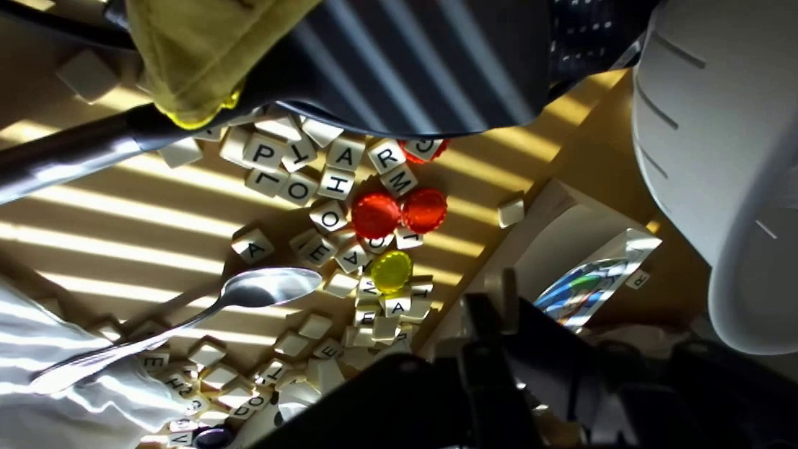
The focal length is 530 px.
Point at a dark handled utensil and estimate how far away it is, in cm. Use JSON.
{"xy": [418, 79], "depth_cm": 24.5}
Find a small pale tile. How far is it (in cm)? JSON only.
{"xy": [509, 299], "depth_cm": 15.5}
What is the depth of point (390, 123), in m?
0.262
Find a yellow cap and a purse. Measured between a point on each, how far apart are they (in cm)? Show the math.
Yellow cap: at (392, 271), depth ≈ 36.4 cm
Purse: at (205, 54), depth ≈ 15.1 cm
Offset in the image plane ≈ 8.1 cm
Depth offset = 36.4 − 15.1 = 21.3 cm
Total distance = √(offset in the image plane² + depth offset²) = √(8.1² + 21.3²) = 22.8 cm
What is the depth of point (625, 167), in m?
0.390
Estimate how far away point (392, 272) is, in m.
0.364
